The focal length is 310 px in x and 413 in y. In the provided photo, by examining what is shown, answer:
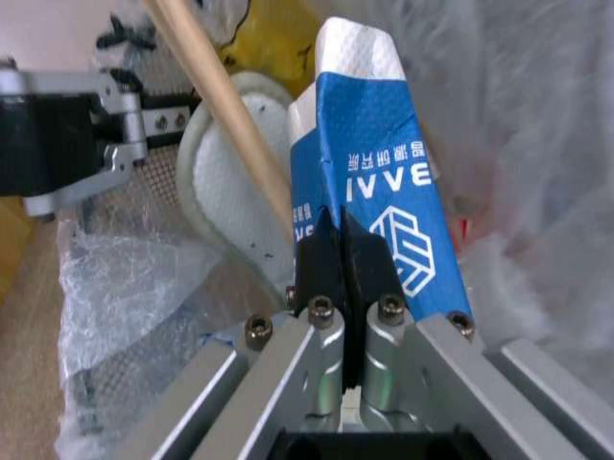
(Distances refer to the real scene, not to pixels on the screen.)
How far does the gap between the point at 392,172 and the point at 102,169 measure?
0.15 meters

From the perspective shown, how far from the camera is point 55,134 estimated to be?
5.19 inches

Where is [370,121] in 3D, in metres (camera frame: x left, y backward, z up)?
(-0.032, -0.158, 0.041)

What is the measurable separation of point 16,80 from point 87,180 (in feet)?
0.13

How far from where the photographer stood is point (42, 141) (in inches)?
4.98

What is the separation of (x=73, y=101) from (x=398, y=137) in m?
0.15

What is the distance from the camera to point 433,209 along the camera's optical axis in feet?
0.47

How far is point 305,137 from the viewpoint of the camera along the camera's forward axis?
159 millimetres

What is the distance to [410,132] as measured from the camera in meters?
0.16

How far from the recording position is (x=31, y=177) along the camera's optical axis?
127 millimetres

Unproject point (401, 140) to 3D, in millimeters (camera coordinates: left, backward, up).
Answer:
(-47, -156, 33)

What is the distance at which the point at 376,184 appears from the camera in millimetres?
152

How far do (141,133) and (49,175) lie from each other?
0.166ft

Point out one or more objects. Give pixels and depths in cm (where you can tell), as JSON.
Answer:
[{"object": "blue-white carton", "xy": [377, 167], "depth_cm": 15.4}, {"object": "white slipper", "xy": [224, 179]}]

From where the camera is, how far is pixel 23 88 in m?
0.12
